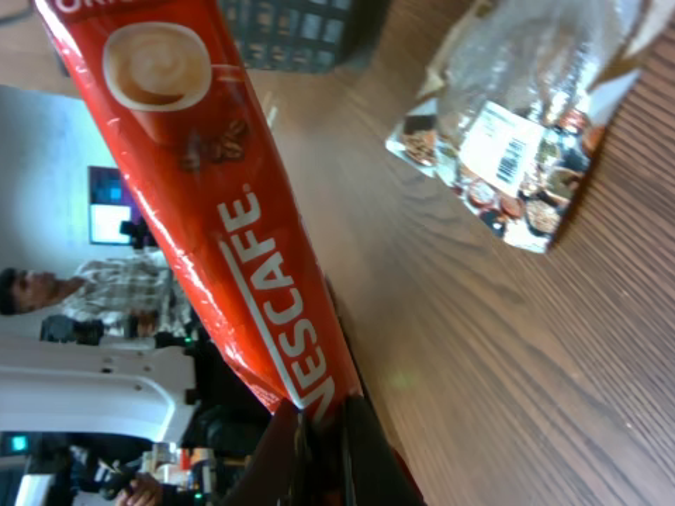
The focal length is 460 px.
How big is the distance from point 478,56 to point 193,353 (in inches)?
12.14

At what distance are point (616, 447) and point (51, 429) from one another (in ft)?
1.202

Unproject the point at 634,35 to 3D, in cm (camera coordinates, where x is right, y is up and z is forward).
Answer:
(13.4, 9.8, 20.4)

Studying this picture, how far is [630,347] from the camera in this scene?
8.17 inches

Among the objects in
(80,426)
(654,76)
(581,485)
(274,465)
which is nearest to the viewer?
(274,465)

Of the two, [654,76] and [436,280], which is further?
[436,280]

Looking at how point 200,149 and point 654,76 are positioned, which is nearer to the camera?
point 200,149

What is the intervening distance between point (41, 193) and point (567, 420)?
13.268ft

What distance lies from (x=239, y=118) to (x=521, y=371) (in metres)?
0.245

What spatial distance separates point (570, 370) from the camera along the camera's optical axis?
23.6 centimetres

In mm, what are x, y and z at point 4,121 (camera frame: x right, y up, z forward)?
(-2440, 965, 3277)

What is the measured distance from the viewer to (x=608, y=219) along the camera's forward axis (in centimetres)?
22.1

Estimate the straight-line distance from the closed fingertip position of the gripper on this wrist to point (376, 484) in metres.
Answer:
0.036

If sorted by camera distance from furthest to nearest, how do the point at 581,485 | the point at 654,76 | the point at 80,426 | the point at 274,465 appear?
the point at 80,426, the point at 581,485, the point at 654,76, the point at 274,465

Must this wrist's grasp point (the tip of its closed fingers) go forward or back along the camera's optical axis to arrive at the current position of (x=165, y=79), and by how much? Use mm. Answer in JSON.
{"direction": "back", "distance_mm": 23}

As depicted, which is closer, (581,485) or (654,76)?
(654,76)

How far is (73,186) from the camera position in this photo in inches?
136.65

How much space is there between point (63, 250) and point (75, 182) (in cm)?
56.6

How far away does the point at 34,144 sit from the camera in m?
3.354

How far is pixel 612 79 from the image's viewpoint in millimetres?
212

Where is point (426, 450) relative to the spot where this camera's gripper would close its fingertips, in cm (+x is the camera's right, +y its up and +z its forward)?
(7.0, -11.6, 25.3)

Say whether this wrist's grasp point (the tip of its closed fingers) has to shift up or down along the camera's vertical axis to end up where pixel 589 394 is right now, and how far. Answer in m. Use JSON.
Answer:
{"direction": "down", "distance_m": 0.035}

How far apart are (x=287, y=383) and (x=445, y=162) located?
9.72 inches

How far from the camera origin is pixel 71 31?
6.8 centimetres

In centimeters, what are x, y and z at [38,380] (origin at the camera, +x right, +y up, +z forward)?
(-20.9, -8.9, 31.4)

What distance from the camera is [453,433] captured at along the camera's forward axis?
31.9 cm

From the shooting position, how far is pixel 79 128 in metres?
3.400
